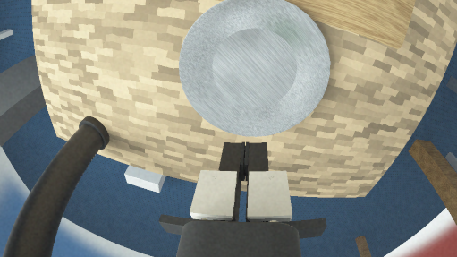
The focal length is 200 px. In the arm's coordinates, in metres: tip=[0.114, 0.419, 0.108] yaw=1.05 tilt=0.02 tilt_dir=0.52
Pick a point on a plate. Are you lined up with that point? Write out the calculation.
Plate: at (254, 65)
Going straight down, the gripper lands at: (249, 68)
Offset right in the picture: about 0.008 m
Offset up in the picture: about 0.004 m
Picture right, in the arm's axes = (cos(yaw), sin(yaw)) = (cos(1.05), sin(1.05)) = (0.498, 0.867)
Picture up, in the arm's axes = (-sin(yaw), cos(yaw)) = (-0.867, 0.498)
Move = offset right * picture right + offset up * picture up = 0.008 * (0.498, 0.867) + 0.004 * (-0.867, 0.498) = (0.001, 0.009) m
Goal = tip + move = (0.114, 0.419) + (0.001, 0.009) = (0.115, 0.428) m
Distance to move = sqrt(0.001^2 + 0.009^2) = 0.009 m
Lined up (within 0.02 m)? 0.009 < 0.02, so yes
